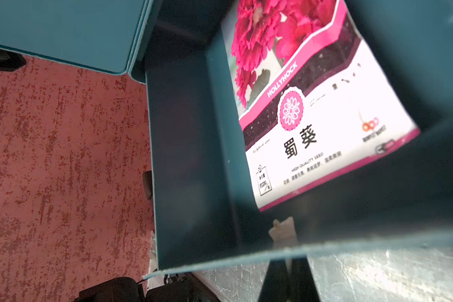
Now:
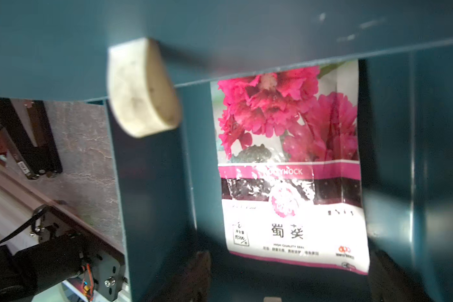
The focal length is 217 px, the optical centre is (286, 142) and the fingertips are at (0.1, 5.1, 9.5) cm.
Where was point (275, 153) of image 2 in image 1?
[272, 68]
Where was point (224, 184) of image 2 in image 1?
[245, 137]
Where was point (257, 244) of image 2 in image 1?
[278, 182]
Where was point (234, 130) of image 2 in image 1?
[245, 80]
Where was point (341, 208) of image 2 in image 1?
[348, 73]
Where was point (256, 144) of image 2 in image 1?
[259, 74]
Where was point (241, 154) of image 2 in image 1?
[251, 94]
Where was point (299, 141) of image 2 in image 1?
[287, 36]
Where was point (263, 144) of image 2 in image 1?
[263, 69]
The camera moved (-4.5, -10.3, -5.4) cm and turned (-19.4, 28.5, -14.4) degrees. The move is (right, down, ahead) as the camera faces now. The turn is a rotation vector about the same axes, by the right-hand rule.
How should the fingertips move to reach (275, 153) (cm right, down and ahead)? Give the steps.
In image 1: (272, 68)
Lens distortion: small
Without the rotation = (272, 68) rotated by (19.4, -28.5, 14.4) degrees = (172, -72)
Disparity in y = -72 - 153 = -225 px
Pixels from centre = -72 - 142 = -214 px
Depth = (focal length * move down - pixels from centre * move ahead) / disparity = (217 * (-10.3) - (-214) * (-5.4)) / (-225) = (-2235.1 - 1155.6) / (-225) = -3390.7 / (-225) = 15.1 cm
Right of the camera = (x - centre x) * depth / focal length = (275 - 286) * 15.1 / 217 = -0.8 cm
Down from the camera = (y - centre y) * depth / focal length = (153 - 142) * 15.1 / 217 = 0.8 cm
From the fingertips = (right, down, depth) - fingertips = (-0.8, 0.8, 15.1) - (0.1, 5.1, 9.5) = (-0.9, -4.3, 5.6) cm
Between the fingers? no
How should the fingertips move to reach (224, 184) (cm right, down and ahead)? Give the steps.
In image 1: (245, 137)
Lens distortion: small
Without the rotation = (245, 137) rotated by (19.4, -28.5, 14.4) degrees = (114, 15)
Disparity in y = 15 - 184 = -169 px
Pixels from centre = 15 - 142 = -127 px
Depth = (focal length * move down - pixels from centre * move ahead) / disparity = (217 * (-10.3) - (-127) * (-5.4)) / (-169) = (-2235.1 - 685.8) / (-169) = -2920.9 / (-169) = 17.3 cm
Right of the camera: about -4.9 cm
Down from the camera: about 3.2 cm
From the fingertips = (right, down, depth) - fingertips = (-4.9, 3.2, 17.3) - (0.1, 5.1, 9.5) = (-5.0, -1.9, 7.8) cm
Between the fingers? no
